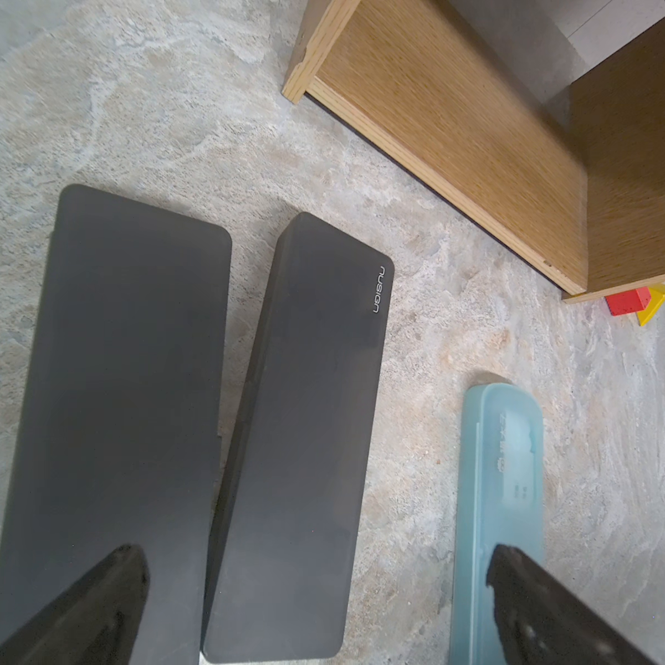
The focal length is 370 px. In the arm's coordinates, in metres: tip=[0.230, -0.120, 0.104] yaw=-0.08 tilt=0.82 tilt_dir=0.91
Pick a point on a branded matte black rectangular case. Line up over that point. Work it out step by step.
Branded matte black rectangular case: pixel (291, 490)
Going straight down, the gripper lands at: (229, 503)
Offset right in the picture ≈ 0.029 m
Offset up in the picture ≈ 0.002 m
Picture right, in the arm's axes = (cos(yaw), sin(yaw)) = (cos(-0.08), sin(-0.08)) = (0.997, -0.080)
Picture up, in the arm's axes = (-sin(yaw), cos(yaw)) = (0.080, 0.997)
Move = offset right · picture right + offset up · picture up = 0.029 · (0.997, -0.080) + 0.002 · (0.080, 0.997) = (0.029, 0.000) m
New position = tip + move = (0.230, -0.120) + (0.029, 0.000) = (0.259, -0.120) m
Length of the move = √(0.029² + 0.000²) = 0.029 m
Lined up before moving (within 0.02 m)? 0.029 ≥ 0.02, so no
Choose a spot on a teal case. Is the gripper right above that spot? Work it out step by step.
Teal case: pixel (498, 495)
Going straight down, the gripper lands at: (229, 503)
Offset right in the picture ≈ 0.186 m
Offset up in the picture ≈ -0.013 m (measured parallel to the ground, though from here the point appears above the landing spot)
Picture right, in the arm's axes = (cos(yaw), sin(yaw)) = (cos(-0.08), sin(-0.08)) = (0.997, -0.080)
Picture up, in the arm's axes = (-sin(yaw), cos(yaw)) = (0.080, 0.997)
Move = offset right · picture right + offset up · picture up = 0.186 · (0.997, -0.080) + (-0.013) · (0.080, 0.997) = (0.184, -0.028) m
New position = tip + move = (0.230, -0.120) + (0.184, -0.028) = (0.414, -0.148) m
Length of the move = √(0.184² + (-0.028)²) = 0.186 m
Lined up (within 0.02 m)? 0.186 ≥ 0.02, so no
